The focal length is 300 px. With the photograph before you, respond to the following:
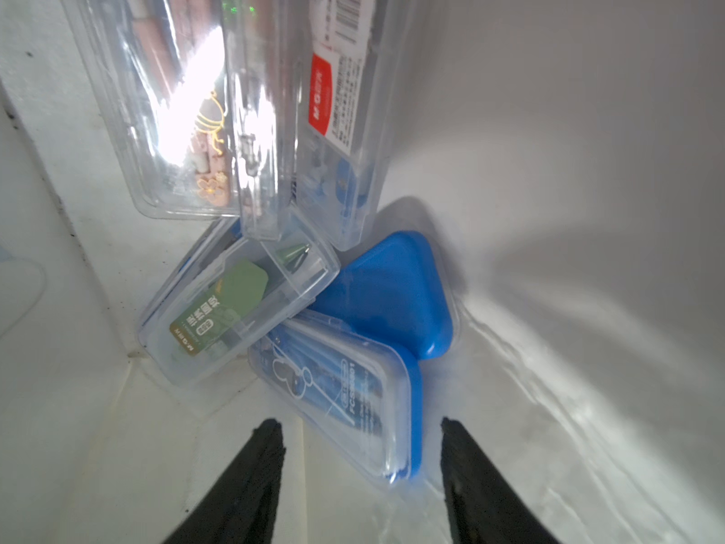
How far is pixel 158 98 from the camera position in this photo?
115mm

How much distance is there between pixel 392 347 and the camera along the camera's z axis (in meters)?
0.134

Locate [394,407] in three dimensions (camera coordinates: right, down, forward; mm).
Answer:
(13, 53, 128)

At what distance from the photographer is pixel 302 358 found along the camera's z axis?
0.535 feet

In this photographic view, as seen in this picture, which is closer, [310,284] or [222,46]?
[222,46]

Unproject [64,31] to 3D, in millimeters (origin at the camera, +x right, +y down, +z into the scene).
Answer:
(-116, -87, 116)

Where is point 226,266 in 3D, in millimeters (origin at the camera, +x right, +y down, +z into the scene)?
(-73, -3, 163)

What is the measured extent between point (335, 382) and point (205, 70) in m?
0.134

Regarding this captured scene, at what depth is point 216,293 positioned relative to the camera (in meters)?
0.168

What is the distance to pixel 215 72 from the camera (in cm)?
11.0

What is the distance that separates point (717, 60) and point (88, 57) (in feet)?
0.628

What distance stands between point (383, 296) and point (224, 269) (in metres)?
0.087

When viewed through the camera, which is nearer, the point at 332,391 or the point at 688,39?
the point at 688,39

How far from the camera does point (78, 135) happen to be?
5.44 inches

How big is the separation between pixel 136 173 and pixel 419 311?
136 millimetres

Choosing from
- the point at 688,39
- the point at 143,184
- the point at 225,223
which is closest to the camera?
the point at 688,39

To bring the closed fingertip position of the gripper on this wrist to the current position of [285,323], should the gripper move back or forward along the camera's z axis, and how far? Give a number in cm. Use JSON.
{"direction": "forward", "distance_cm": 6.9}

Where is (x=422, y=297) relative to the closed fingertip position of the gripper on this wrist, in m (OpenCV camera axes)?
(0.026, -0.039, 0.036)

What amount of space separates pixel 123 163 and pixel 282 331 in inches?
4.04

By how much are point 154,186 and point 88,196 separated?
0.055m

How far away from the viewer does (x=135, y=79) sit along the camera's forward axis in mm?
111

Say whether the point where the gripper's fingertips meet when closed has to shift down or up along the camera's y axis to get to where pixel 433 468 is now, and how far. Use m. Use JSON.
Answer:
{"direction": "down", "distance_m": 0.039}

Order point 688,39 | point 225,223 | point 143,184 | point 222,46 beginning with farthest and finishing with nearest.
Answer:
point 225,223 → point 143,184 → point 222,46 → point 688,39

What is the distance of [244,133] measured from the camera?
123mm

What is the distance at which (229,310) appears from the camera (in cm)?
16.8

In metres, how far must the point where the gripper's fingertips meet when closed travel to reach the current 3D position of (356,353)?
0.042

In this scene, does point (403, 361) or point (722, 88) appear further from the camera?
point (403, 361)
